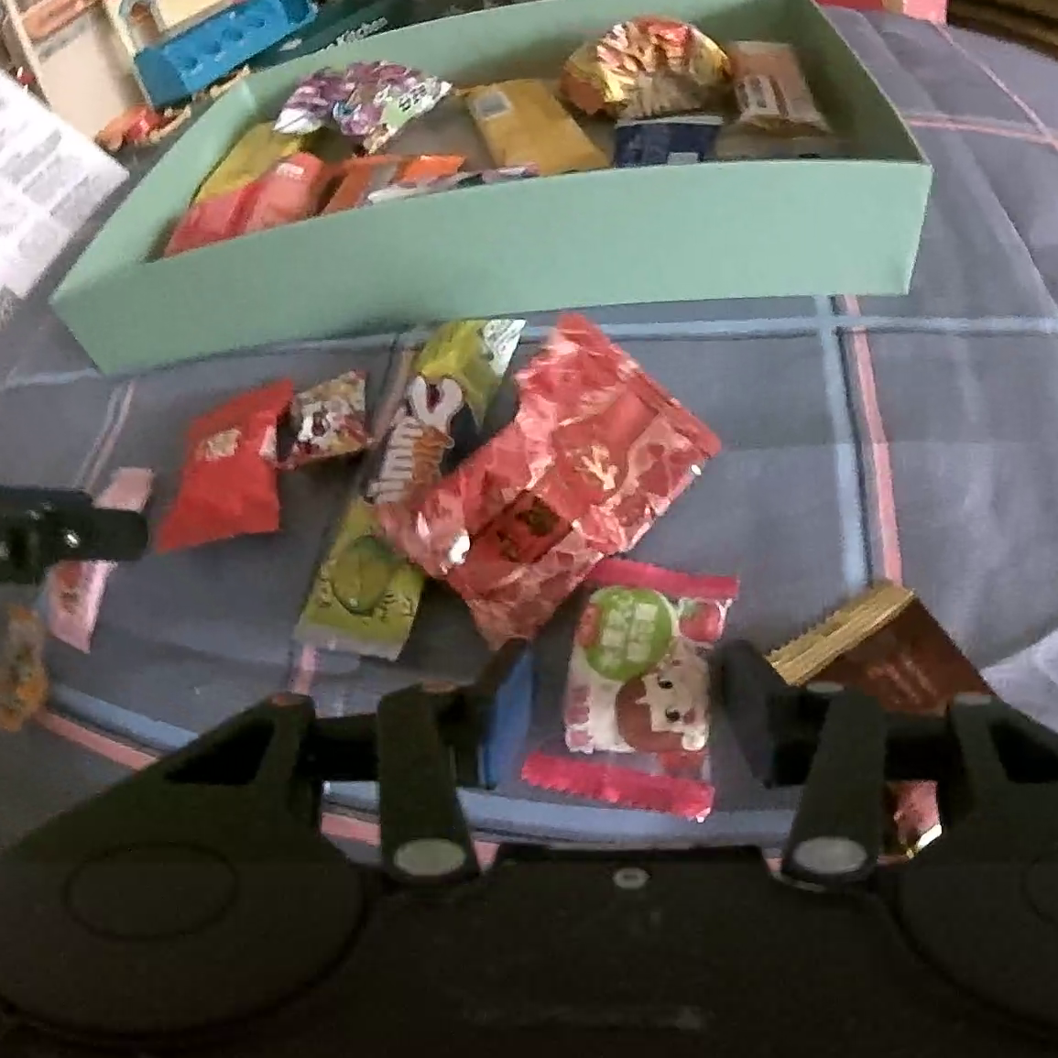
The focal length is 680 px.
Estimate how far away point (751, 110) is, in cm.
26.7
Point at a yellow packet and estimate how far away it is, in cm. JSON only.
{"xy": [527, 125], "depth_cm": 30.7}
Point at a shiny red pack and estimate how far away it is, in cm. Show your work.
Location: (593, 456)
Edge pixels: (495, 436), (617, 553)
Apparent size = sqrt((617 - 495)^2 + (553 - 436)^2) = 169 px
Real size: about 4.4 cm
Depth = focal length * real size / apparent size = 680 * 4.4 / 169 = 17.7 cm
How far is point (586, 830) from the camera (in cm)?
14.6
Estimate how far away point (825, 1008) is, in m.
0.037
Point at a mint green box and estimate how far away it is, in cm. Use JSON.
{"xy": [715, 229], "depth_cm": 21.6}
